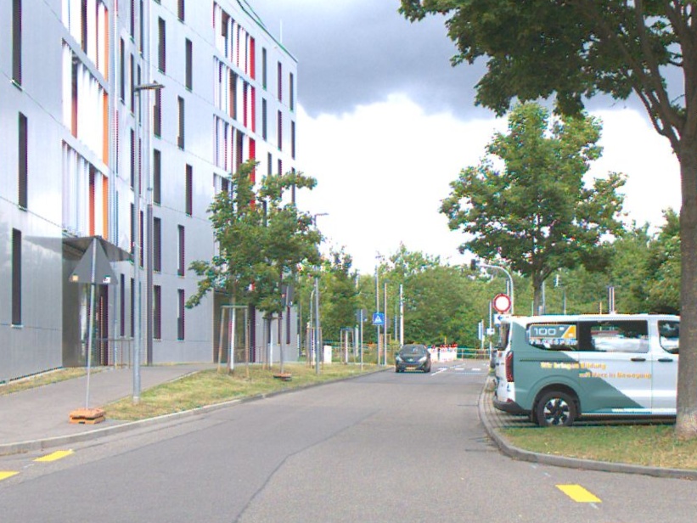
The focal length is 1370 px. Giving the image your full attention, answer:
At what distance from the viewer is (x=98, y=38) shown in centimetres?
4575

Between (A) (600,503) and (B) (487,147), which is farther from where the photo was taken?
(B) (487,147)

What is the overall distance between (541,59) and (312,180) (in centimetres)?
2188

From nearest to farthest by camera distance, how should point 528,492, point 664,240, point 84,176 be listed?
point 528,492 → point 84,176 → point 664,240

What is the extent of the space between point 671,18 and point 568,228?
24383mm

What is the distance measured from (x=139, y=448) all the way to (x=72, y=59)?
77.4ft

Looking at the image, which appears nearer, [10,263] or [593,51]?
[593,51]

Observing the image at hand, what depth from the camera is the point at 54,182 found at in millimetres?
37932

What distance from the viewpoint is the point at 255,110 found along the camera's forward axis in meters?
77.6

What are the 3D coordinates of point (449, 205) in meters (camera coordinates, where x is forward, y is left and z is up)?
(44.76, -3.28, 1.71)

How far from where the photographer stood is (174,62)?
6223 centimetres

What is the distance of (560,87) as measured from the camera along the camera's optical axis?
20.1 metres

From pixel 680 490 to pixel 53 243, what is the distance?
88.6ft

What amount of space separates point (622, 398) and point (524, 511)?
1233cm

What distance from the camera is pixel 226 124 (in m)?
71.0

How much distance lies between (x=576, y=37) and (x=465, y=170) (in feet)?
82.0

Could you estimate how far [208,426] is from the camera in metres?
24.9

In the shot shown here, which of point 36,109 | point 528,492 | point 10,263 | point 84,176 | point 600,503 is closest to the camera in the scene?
point 600,503

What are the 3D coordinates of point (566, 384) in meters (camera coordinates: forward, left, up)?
(24.05, -3.84, -2.05)

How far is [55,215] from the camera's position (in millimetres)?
37862

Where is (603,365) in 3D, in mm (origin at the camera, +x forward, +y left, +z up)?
(24014, -4476, -1743)

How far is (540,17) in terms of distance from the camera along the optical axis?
1743cm
